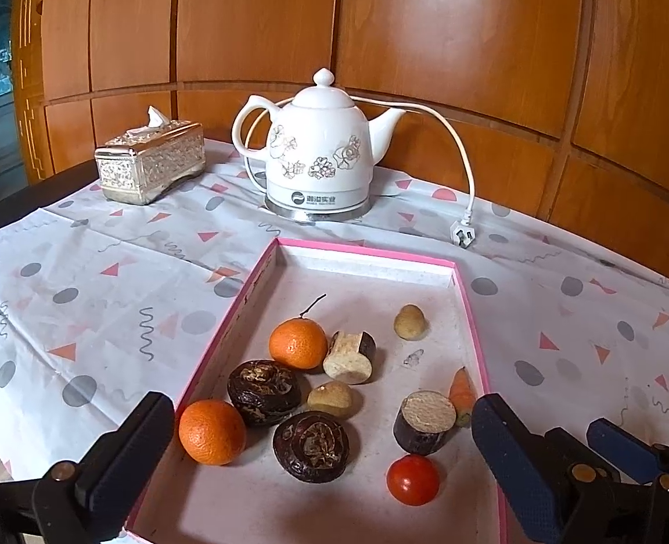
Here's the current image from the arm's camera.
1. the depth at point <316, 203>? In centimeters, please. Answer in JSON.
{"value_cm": 46.0}
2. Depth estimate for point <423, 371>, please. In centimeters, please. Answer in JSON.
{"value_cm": 26.2}
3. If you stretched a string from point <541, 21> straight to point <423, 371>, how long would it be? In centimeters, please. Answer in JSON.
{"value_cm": 51.3}
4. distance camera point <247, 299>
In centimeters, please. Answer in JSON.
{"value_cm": 29.3}
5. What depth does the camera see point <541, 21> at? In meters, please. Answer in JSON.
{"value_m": 0.360}
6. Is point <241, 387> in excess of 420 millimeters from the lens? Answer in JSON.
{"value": false}
